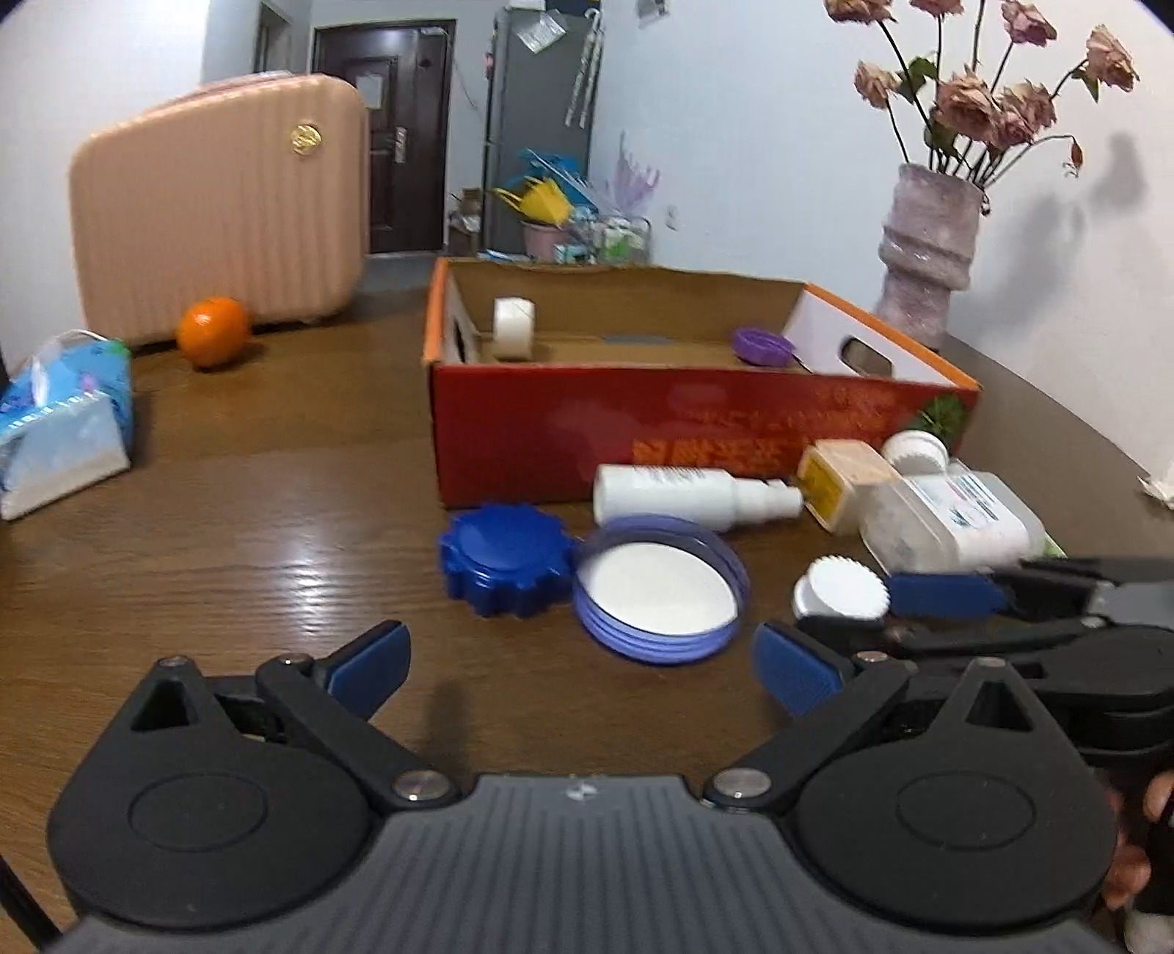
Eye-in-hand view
**Taking the red cardboard box at column 633, row 376 as the fixed target, in which direction, right or left, must the white plastic container at column 968, row 521 travel within the frame?**
left

**Does the blue ridged cap at column 503, row 558 appear to the left or to the right of the white plastic container at column 968, row 521 in the frame?**
left

**Compared to the blue ridged cap at column 503, row 558, which way vertically is the red cardboard box at column 633, row 376 in the image, down or up?**
up

**With the red cardboard box at column 633, row 376 as the reference, is the white plastic container at column 968, row 521 down or up on screen?**
down

**Hey, quick question: would the blue ridged cap at column 503, row 558 be too wide for the gripper if the fingers open to 30mm?**
yes

